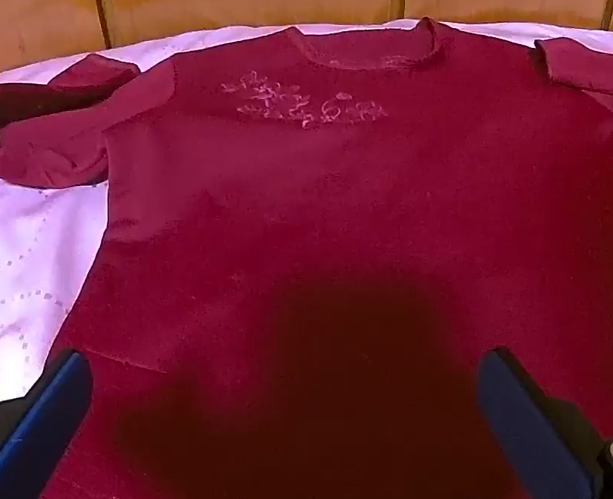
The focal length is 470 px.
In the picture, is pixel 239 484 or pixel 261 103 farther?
pixel 261 103

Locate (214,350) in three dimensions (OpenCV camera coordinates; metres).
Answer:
(-0.046, 0.051, 0.227)

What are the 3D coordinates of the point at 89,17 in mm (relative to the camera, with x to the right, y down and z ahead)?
(-300, -320, 542)

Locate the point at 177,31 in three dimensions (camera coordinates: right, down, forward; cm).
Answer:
(-17.8, -30.3, 58.7)

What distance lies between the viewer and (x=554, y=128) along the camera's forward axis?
13.82 inches

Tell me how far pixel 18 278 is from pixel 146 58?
12.64 inches

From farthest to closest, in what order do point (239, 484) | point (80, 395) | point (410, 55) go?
point (410, 55) → point (239, 484) → point (80, 395)

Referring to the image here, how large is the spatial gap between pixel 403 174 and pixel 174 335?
0.599ft

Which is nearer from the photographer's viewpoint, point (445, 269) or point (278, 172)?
point (445, 269)

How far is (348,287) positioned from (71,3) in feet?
1.850

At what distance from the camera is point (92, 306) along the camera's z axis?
24.4cm

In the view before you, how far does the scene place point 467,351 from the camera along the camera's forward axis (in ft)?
0.732

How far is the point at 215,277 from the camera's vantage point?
258 millimetres

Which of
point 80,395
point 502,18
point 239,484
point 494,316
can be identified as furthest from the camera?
point 502,18

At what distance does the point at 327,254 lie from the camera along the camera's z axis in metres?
0.268

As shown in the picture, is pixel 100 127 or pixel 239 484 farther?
pixel 100 127

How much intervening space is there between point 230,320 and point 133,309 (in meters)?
0.055

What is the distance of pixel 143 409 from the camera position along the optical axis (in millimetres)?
204

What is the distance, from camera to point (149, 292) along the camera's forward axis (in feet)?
0.825

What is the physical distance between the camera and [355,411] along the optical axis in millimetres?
205

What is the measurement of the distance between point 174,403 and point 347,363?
8.5 cm

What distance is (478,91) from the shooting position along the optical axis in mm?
389

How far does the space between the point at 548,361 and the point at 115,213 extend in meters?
0.276
